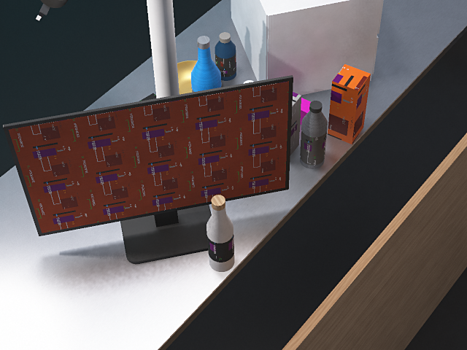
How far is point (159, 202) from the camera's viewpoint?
2.01m

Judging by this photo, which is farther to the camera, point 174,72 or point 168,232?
point 168,232

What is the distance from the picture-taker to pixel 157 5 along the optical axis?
1.78m

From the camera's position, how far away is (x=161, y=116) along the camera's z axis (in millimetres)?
1797

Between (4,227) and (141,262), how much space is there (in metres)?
0.36

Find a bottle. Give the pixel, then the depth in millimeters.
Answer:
(220, 237), 1911 millimeters

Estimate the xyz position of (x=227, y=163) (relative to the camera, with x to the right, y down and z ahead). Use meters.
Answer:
(-0.014, -0.025, 1.957)

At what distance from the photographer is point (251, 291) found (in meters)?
2.72

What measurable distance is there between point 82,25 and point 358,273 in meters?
2.17

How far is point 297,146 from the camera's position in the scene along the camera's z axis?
7.406 feet

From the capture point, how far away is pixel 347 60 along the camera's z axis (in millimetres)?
2329

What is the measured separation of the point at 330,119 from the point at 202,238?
1.542 ft

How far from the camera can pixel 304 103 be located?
228.7cm

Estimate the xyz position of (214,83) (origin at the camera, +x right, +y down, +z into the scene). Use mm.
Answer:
(-48, -227, 2155)

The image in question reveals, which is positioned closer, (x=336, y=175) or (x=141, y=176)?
(x=141, y=176)

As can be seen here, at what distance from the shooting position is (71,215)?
6.476 ft

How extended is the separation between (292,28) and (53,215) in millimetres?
760

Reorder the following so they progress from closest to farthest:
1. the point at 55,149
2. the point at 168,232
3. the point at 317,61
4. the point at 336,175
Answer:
the point at 55,149
the point at 168,232
the point at 317,61
the point at 336,175
